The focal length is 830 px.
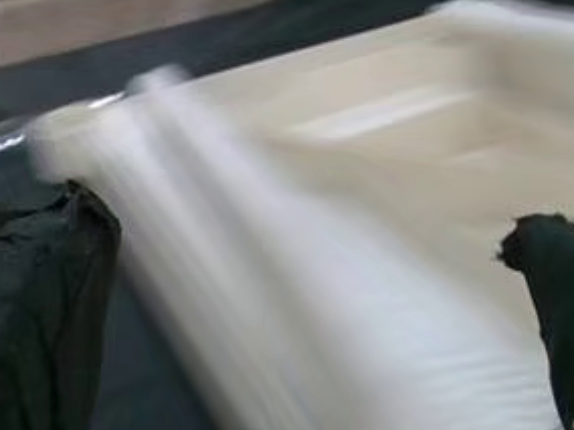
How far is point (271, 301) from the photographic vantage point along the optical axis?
1.049 feet

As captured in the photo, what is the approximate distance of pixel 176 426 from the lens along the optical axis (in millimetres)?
345

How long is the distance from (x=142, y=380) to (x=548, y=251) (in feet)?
0.978

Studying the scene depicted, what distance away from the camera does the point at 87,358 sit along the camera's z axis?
9.1cm

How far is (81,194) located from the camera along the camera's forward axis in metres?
0.101

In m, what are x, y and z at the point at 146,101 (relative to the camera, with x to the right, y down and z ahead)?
(-0.095, -0.077, 0.550)

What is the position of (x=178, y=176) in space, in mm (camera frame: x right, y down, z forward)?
(-59, -21, 445)

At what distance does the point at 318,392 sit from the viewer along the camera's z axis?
0.905ft

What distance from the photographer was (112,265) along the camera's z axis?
10.6 cm

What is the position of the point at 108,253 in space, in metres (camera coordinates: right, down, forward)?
(-0.023, 0.005, 0.104)

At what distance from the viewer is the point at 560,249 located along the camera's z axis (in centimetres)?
9.8

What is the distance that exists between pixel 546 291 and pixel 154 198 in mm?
365

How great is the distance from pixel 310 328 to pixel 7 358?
228mm

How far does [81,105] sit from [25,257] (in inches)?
21.52

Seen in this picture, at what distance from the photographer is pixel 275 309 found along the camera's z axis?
31.5cm

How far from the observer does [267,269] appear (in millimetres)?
332
